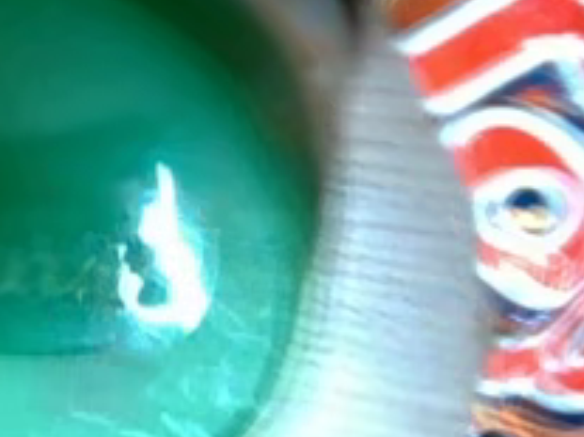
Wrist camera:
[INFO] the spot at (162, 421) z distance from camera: 9.3 centimeters
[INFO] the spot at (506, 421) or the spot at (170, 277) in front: the spot at (170, 277)
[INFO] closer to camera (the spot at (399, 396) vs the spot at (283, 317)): the spot at (283, 317)
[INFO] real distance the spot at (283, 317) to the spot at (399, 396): 11.4 centimeters
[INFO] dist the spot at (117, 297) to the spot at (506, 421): 9.7 centimeters
